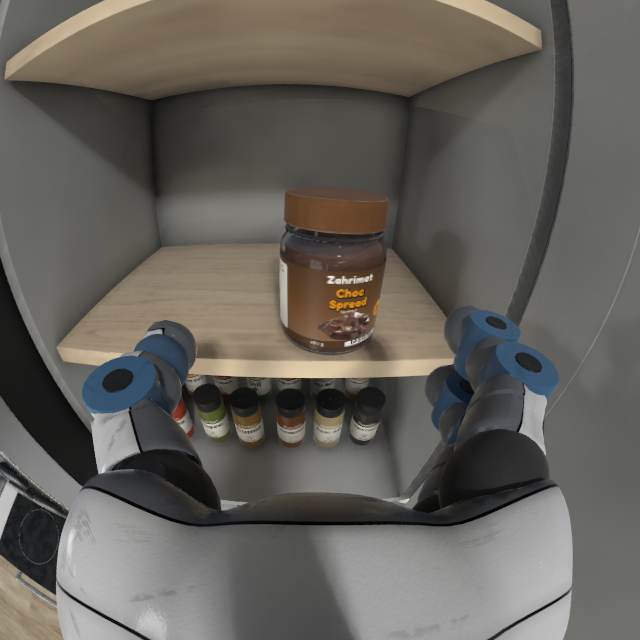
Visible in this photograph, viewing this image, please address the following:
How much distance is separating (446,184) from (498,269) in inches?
4.94

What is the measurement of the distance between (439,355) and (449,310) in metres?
0.07

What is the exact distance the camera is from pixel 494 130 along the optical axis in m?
0.16

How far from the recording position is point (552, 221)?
139 mm

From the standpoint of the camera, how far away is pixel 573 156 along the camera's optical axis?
9.1 cm

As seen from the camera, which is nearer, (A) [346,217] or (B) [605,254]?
(B) [605,254]

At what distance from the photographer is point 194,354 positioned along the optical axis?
10.5 cm

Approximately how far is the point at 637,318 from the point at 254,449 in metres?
0.48

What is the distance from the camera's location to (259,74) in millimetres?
248

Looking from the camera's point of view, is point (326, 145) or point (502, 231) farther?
point (326, 145)

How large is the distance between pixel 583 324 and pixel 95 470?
1.594ft

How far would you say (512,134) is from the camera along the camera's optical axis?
0.14m

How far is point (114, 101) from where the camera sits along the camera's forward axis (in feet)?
0.67

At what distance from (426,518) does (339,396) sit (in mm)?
370

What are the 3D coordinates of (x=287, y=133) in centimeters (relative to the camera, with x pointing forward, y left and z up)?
(34.1, 4.7, 26.7)

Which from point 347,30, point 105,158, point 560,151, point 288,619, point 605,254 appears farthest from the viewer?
point 105,158

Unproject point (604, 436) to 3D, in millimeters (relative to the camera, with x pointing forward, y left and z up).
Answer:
(78, -139, -57)

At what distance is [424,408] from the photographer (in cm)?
31.2

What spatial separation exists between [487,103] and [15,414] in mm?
499

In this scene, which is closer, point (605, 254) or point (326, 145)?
point (605, 254)

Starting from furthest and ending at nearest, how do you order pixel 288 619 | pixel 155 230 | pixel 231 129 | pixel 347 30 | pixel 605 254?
pixel 155 230 → pixel 231 129 → pixel 347 30 → pixel 605 254 → pixel 288 619

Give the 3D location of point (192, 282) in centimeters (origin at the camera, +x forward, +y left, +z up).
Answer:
(30.6, 15.0, 4.4)

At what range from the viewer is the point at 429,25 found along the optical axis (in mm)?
104
